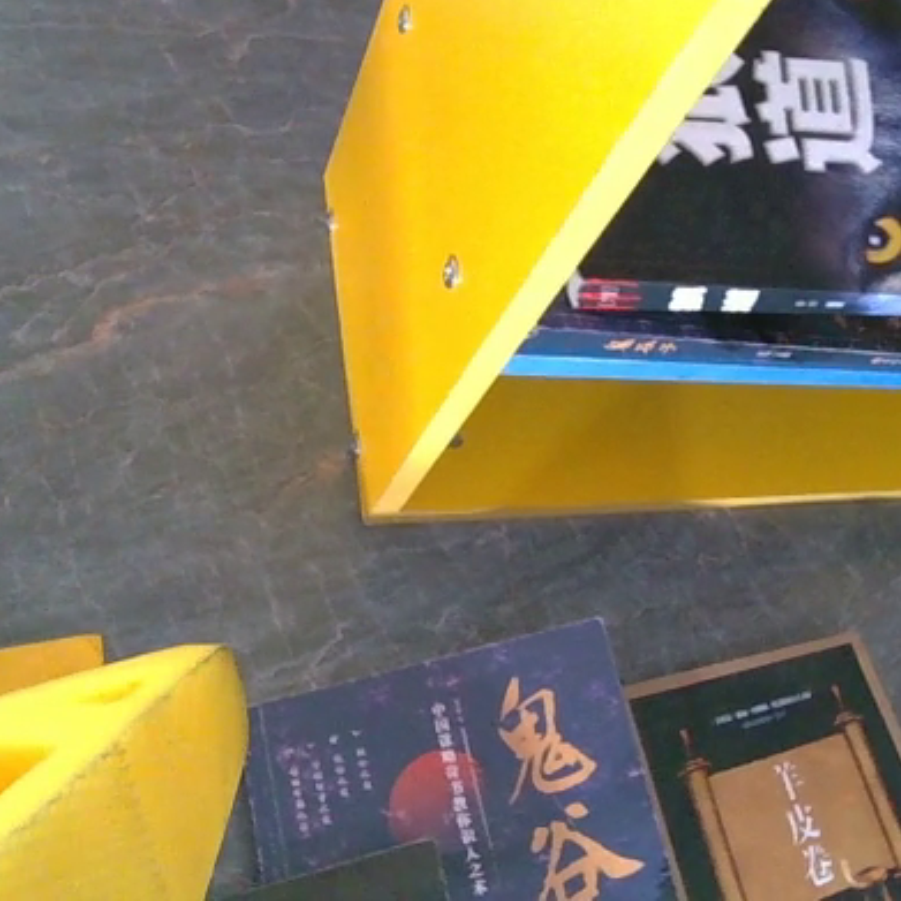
Moving the center of a region of interest from the blue book near (494, 752) over to the wolf book near (862, 164), is the horizontal move to the left or right?

right

If you cut the photo vertically between the blue book near (494, 752) and the wolf book near (862, 164), would the wolf book near (862, 164) be on the left-hand piece?

no

